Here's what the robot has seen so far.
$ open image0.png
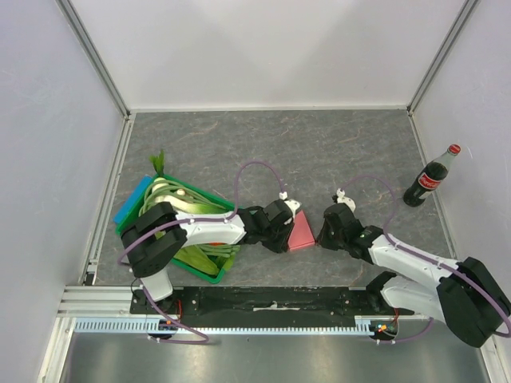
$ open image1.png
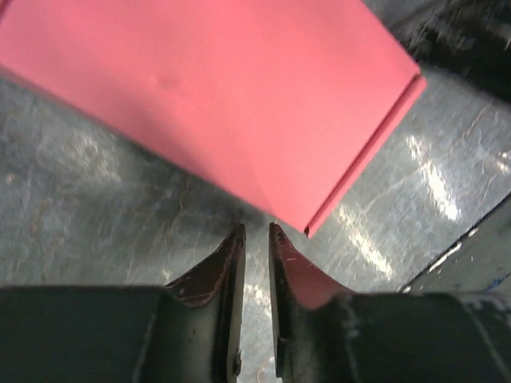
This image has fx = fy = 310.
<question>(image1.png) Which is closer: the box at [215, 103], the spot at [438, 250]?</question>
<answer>box at [215, 103]</answer>
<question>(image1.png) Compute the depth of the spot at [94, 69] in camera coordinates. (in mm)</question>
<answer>88</answer>
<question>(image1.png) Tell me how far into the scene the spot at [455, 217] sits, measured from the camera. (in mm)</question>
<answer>197</answer>
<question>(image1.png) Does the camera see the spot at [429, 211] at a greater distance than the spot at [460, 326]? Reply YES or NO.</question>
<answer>YES</answer>
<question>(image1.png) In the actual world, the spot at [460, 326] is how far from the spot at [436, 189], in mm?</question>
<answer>174</answer>
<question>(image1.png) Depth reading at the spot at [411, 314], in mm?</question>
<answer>32</answer>
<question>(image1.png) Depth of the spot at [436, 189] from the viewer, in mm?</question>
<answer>183</answer>
